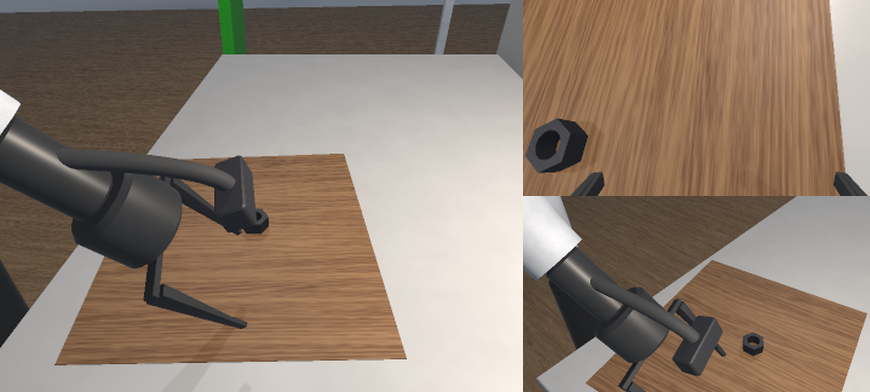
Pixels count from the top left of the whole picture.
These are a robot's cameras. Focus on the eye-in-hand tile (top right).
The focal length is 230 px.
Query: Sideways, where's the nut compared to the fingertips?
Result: left by 12.8 cm
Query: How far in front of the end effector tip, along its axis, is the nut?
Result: 6.9 cm
